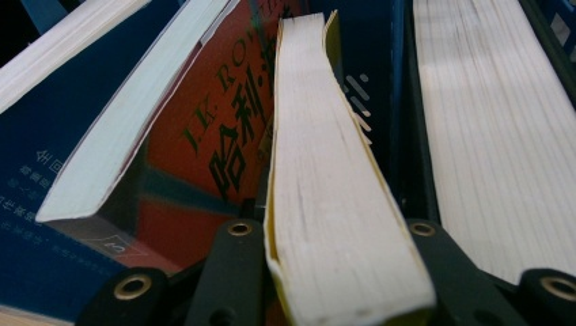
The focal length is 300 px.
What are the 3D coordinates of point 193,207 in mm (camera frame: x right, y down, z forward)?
(-25, 12, 78)

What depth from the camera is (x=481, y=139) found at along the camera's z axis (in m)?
0.082

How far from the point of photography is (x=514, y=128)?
0.082 metres

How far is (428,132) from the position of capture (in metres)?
0.089

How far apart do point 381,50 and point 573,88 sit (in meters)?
0.140

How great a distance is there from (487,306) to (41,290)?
13.9 cm

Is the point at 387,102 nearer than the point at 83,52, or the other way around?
the point at 83,52

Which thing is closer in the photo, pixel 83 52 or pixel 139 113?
pixel 139 113

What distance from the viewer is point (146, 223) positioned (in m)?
0.067

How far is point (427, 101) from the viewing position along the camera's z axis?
9.7 centimetres

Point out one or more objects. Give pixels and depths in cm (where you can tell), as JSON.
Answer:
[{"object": "yellow-covered book", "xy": [332, 204]}, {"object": "red-covered book", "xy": [204, 163], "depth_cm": 9.0}]

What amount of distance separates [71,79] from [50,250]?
0.065m

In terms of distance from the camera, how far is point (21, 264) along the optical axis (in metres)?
0.102

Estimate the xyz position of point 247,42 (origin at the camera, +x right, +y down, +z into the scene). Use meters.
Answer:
(-0.016, -0.048, 0.118)

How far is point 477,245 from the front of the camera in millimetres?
63

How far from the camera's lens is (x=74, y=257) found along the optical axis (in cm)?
11.8

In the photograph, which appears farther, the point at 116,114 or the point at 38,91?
the point at 38,91

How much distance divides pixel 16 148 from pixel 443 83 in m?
0.147
